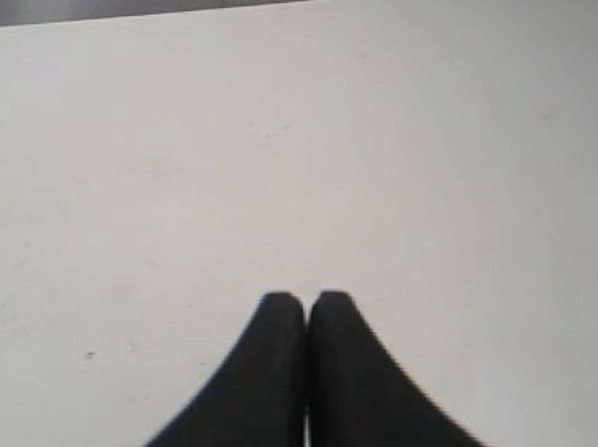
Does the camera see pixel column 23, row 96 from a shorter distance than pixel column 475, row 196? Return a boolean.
false
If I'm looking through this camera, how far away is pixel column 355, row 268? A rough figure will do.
16 inches
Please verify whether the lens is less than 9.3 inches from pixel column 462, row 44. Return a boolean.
false
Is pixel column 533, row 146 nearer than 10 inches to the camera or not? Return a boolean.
false
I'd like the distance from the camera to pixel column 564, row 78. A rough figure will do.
21 inches
